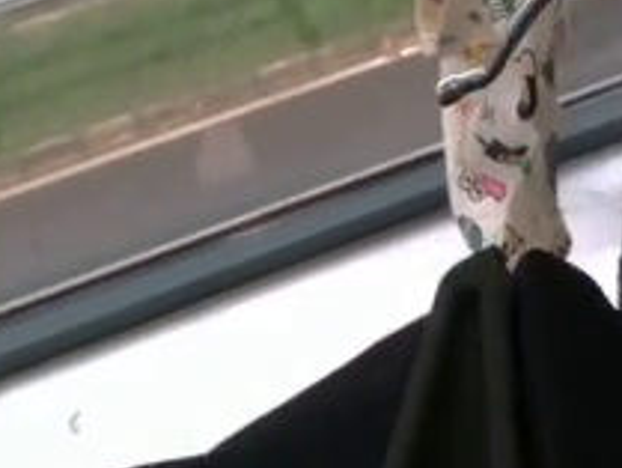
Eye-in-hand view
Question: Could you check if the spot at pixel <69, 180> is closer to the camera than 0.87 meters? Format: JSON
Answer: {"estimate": false}

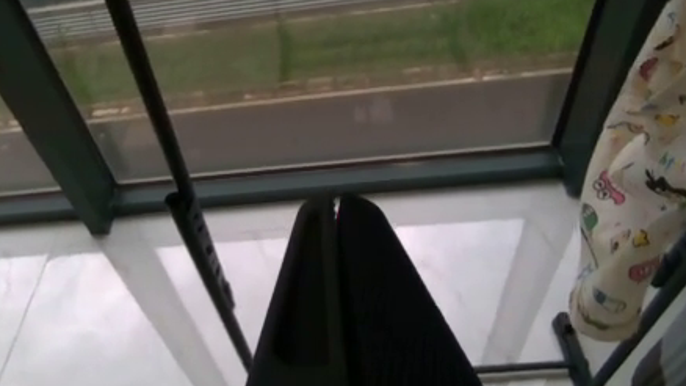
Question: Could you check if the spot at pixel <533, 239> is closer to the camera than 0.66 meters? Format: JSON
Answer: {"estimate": false}

